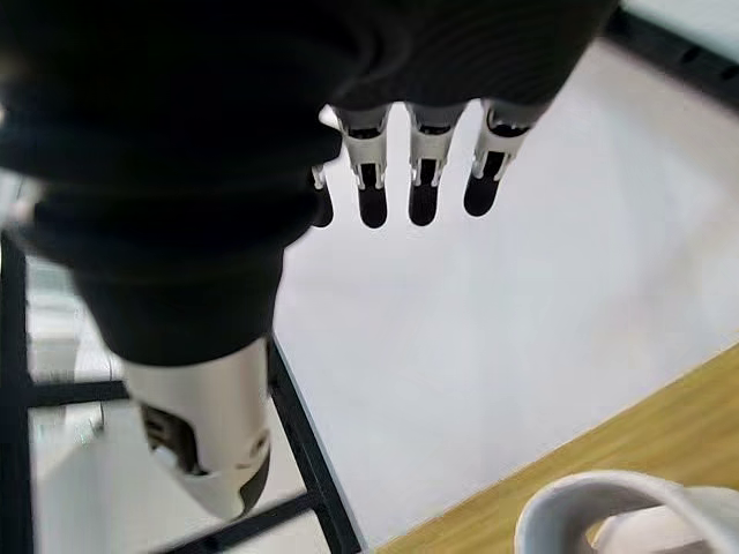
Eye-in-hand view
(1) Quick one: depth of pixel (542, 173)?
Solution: 355 millimetres
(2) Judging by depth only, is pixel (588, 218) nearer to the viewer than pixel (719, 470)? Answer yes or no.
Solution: no
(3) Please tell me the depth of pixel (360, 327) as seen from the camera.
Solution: 473 millimetres
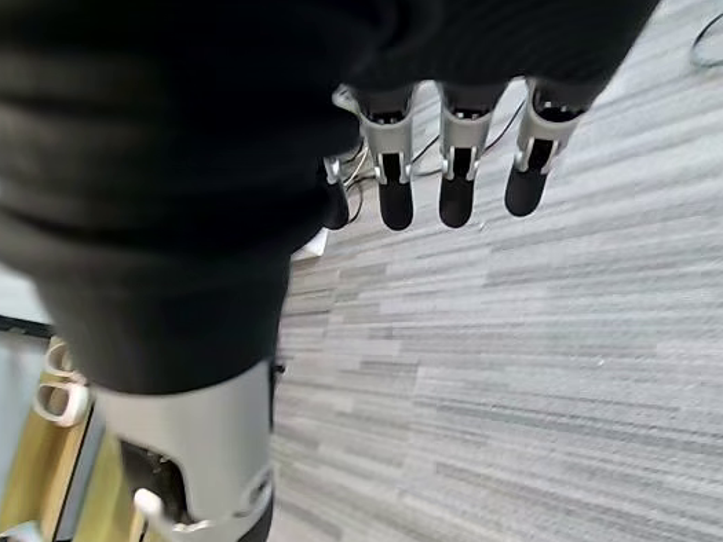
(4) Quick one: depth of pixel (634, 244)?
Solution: 640 millimetres
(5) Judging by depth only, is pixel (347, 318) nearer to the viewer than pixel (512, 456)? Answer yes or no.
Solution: no
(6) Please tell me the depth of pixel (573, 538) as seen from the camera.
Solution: 558 millimetres
